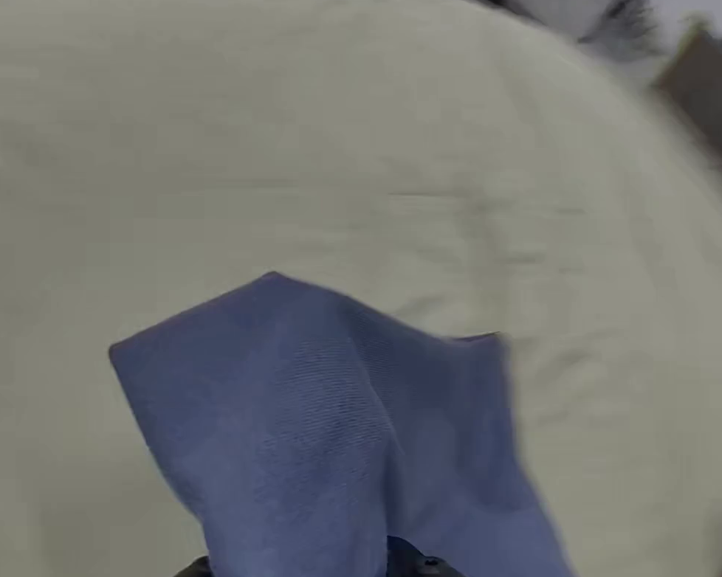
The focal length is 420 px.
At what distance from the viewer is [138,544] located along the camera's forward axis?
6.12 inches

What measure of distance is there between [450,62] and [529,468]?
55.5 cm

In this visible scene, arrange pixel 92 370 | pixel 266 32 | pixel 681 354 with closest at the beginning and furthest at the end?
pixel 92 370
pixel 681 354
pixel 266 32

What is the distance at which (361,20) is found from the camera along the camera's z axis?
1.860 feet

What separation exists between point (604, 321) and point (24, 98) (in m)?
0.589

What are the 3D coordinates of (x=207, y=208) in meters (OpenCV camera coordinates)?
(-0.105, -0.059, 0.278)

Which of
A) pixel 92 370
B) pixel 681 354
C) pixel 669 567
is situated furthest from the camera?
pixel 681 354

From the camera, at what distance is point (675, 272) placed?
0.467 meters

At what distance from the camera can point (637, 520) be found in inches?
9.62

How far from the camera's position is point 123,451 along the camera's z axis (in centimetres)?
17.8

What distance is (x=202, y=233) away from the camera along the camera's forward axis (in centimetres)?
26.6

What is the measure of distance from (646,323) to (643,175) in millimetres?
380

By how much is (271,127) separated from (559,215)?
0.983ft

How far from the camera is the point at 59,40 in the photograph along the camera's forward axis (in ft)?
1.204

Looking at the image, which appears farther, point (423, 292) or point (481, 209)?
point (481, 209)

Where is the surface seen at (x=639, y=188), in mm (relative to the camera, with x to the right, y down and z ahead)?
(437, -174, 567)

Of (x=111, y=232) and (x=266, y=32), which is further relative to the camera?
(x=266, y=32)

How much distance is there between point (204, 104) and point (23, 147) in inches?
6.43

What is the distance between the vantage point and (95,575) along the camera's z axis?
0.139 metres

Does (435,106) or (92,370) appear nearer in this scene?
(92,370)

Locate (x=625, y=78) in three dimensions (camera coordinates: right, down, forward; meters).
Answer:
(0.854, -0.712, 1.102)

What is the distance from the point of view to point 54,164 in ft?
0.866

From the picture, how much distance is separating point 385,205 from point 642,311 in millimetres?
293
